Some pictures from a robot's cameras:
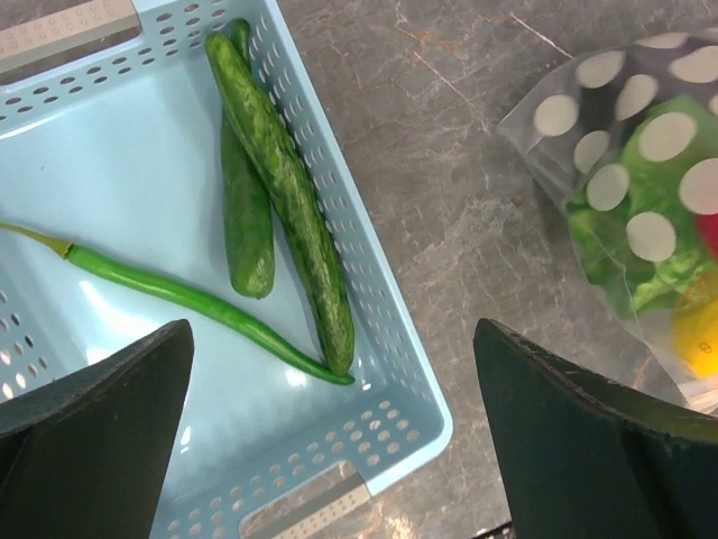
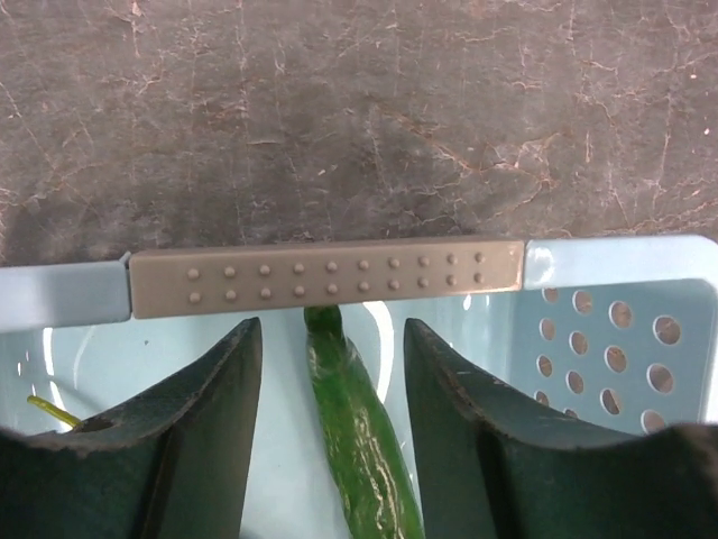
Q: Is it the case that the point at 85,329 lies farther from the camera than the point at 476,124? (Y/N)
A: N
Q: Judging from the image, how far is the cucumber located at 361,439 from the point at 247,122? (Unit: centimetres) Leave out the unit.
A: 11.6
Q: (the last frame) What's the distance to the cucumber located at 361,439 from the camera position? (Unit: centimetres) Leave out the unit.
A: 17.0
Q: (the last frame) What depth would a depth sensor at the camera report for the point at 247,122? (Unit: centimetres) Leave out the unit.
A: 16.3
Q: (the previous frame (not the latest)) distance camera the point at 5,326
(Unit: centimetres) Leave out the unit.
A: 25.9
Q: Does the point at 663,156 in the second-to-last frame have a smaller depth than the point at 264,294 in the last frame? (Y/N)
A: N
